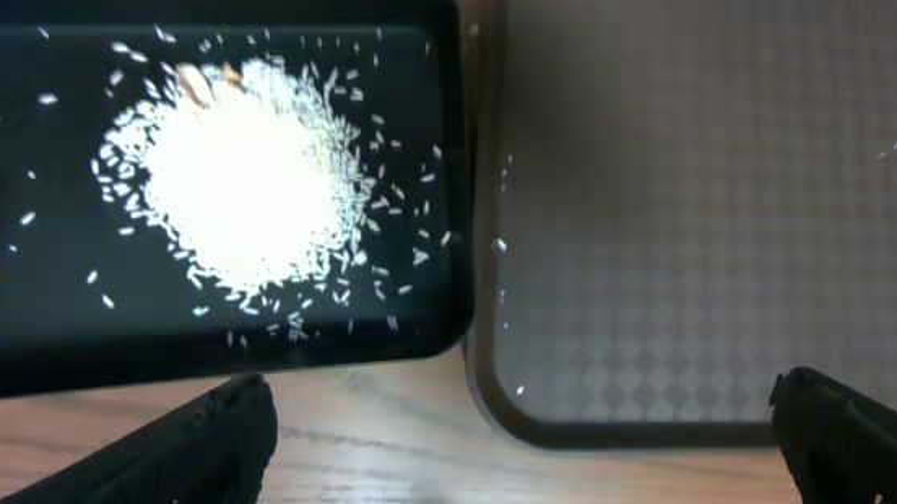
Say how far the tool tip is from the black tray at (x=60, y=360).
Around 261 millimeters to the black tray at (x=60, y=360).
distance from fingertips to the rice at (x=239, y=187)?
Something like 225 millimeters.
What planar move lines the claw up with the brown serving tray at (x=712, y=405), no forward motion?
Approximately 104 millimeters right and 147 millimeters down.
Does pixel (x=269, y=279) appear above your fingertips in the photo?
Yes.
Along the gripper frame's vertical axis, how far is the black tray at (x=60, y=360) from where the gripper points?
Shift 96 millimeters down.
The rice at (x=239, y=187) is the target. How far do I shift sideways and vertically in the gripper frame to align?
It's 141 millimeters left and 33 millimeters down.
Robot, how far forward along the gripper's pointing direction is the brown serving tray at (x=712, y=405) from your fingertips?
Approximately 140 millimeters.
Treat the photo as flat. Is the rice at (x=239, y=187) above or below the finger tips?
The rice at (x=239, y=187) appears above the finger tips in the photo.
